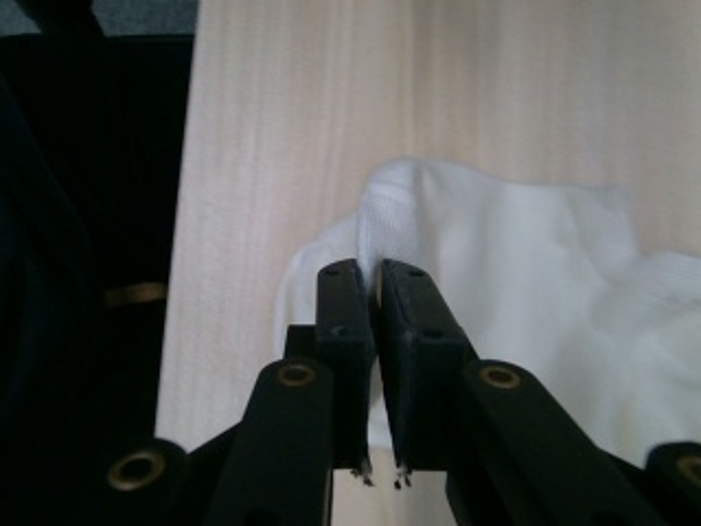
Roughly how far is the point at (412, 33) from the point at (163, 257) in the actual scene in cm?
Answer:
18.9 cm.
Between the point at (671, 145) and the point at (121, 97), how much farther out is the latter in cm?
Answer:
11.8 cm.
Need depth of the point at (329, 73) from the camera. Measure in cm.
Answer:
17.5 cm.
What is the distance between the point at (121, 97) and the point at (568, 316), measured point to point in cm?
Answer:
27.6 cm.
